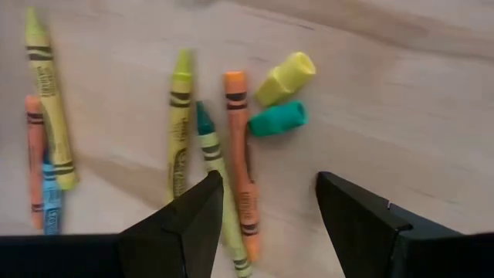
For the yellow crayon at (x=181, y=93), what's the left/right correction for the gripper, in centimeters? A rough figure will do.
left: 3 centimeters
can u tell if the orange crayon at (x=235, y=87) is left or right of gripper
left
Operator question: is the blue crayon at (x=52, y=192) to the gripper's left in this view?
yes
